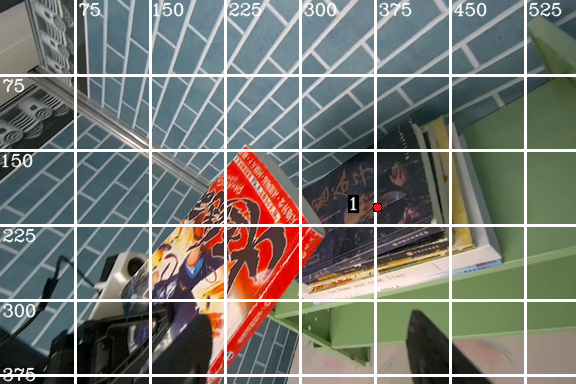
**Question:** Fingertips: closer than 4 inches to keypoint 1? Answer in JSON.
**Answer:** {"result": false}

